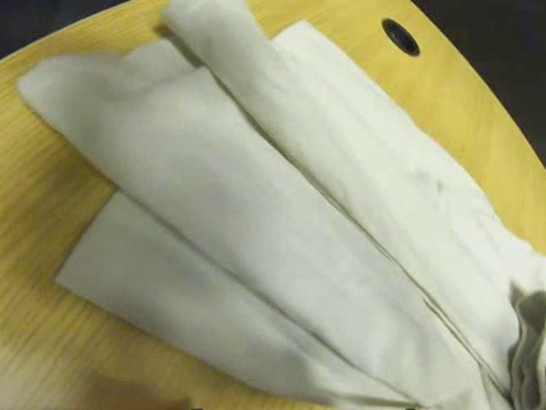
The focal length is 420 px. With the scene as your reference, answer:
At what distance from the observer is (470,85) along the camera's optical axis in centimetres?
45.9

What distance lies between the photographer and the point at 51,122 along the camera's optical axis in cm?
14.3

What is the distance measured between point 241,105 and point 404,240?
0.12m

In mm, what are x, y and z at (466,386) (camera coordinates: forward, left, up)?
(195, -112, -118)

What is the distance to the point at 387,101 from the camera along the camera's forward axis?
28.5 cm

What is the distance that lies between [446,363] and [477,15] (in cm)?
48.7

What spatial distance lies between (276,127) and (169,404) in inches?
5.56

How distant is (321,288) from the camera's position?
16.7 cm

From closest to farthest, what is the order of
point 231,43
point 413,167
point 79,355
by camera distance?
point 79,355
point 231,43
point 413,167

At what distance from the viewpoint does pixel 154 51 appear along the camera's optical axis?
181 millimetres

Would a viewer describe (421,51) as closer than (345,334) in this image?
No

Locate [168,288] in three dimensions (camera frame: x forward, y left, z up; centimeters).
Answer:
(14.1, 3.8, -3.3)

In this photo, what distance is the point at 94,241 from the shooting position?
0.445 feet

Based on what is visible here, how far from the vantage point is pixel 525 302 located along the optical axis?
28.5 cm

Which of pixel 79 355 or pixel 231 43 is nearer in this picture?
pixel 79 355

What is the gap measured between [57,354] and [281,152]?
0.14 m

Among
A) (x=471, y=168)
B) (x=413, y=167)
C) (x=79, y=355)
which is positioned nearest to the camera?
(x=79, y=355)

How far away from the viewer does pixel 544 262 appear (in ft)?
1.12

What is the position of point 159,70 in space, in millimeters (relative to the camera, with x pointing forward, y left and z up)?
(178, 54, 72)

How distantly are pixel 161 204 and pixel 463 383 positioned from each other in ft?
0.64

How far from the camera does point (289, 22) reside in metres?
0.28

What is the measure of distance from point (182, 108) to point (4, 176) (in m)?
0.08

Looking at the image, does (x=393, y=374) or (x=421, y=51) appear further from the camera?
(x=421, y=51)
